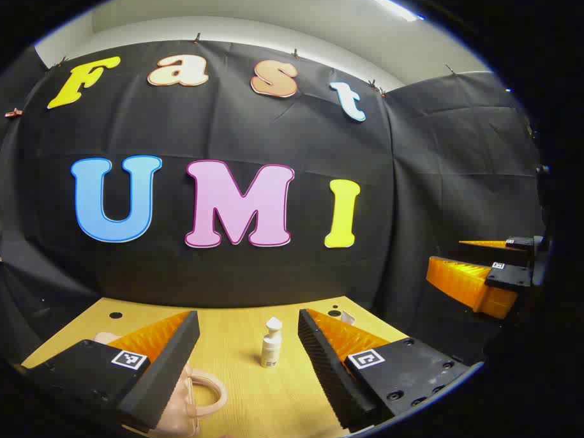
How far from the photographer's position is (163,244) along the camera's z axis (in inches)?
21.77

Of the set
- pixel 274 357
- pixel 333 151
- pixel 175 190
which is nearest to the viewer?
pixel 274 357

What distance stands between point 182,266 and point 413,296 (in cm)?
103.8

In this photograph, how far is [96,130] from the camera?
1.278ft

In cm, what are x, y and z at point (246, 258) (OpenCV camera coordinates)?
(-15.1, 15.2, 66.9)

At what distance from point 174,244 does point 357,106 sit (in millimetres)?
1061

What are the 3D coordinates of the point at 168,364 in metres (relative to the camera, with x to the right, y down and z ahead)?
(-0.052, 0.080, 0.059)

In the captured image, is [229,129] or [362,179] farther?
[362,179]

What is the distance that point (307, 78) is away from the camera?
0.733m

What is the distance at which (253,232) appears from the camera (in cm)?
65.8

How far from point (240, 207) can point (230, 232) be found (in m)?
0.099

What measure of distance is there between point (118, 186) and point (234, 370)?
2.282 feet

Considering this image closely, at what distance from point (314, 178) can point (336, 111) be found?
1.274 ft

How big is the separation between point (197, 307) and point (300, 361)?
440mm

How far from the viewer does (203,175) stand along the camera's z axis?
0.578m

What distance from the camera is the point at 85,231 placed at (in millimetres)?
406

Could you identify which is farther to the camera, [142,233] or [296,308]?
[296,308]

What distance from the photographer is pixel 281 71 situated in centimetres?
67.7

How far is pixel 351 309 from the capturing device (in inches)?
28.33

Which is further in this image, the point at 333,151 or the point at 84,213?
the point at 333,151

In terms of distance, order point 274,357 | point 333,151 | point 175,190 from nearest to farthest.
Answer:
point 274,357, point 175,190, point 333,151

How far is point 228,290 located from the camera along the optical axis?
2.168 ft

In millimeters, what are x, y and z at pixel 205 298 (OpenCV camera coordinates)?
(-296, 329, 635)
